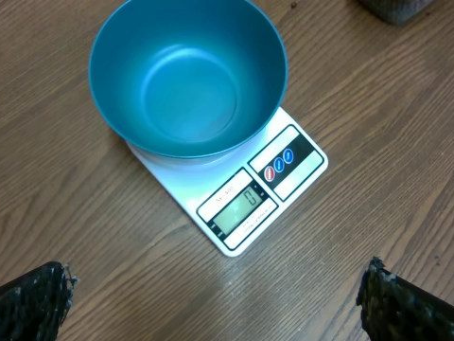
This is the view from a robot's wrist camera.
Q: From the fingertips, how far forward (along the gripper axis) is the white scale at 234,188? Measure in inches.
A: 7.9 inches
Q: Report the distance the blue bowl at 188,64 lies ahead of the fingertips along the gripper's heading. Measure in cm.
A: 26.9 centimetres
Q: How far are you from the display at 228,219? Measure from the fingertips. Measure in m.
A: 0.212 metres
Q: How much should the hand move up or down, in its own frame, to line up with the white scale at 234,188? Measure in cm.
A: Down: 8.1 centimetres
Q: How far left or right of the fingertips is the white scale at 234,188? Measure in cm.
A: Right: 1.7 centimetres
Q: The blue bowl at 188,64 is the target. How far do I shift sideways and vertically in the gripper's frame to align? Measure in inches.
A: Left: 1.2 inches and up: 1.2 inches
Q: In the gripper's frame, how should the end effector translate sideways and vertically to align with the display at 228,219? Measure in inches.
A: Right: 0.4 inches and down: 4.2 inches
